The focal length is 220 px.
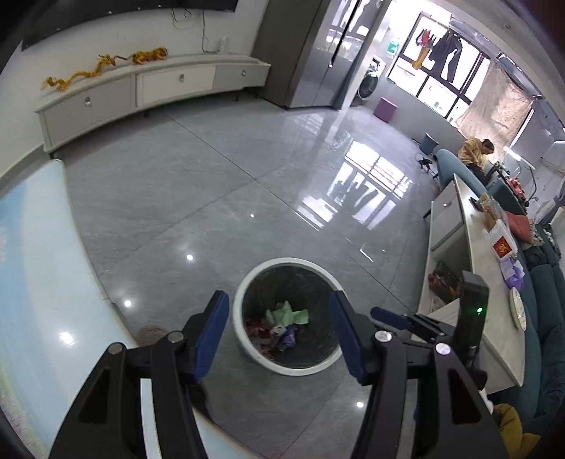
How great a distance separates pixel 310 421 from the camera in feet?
1.563

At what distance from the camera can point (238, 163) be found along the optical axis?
1067mm

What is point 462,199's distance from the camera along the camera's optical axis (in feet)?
2.572

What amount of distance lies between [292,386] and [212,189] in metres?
0.826

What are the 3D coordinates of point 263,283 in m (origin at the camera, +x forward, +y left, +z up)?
(0.478, 0.035, -0.102)

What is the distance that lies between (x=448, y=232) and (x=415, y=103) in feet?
10.520

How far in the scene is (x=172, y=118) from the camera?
118.5 cm

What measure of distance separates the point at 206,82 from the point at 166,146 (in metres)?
0.657

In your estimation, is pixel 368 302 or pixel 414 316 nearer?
pixel 414 316

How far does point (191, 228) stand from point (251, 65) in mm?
1494

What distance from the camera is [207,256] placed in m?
0.716

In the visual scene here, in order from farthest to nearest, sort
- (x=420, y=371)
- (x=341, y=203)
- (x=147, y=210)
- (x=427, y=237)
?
1. (x=427, y=237)
2. (x=341, y=203)
3. (x=147, y=210)
4. (x=420, y=371)

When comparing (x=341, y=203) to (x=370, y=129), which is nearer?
(x=341, y=203)

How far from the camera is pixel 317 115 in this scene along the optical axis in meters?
1.900

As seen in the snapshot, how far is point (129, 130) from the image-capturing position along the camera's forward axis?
1.003 m

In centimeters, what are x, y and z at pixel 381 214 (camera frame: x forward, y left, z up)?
(120.2, -61.4, 14.3)

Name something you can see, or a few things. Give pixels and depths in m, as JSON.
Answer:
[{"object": "purple scrap", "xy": [290, 334], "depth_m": 0.527}]

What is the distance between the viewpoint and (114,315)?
0.144 meters
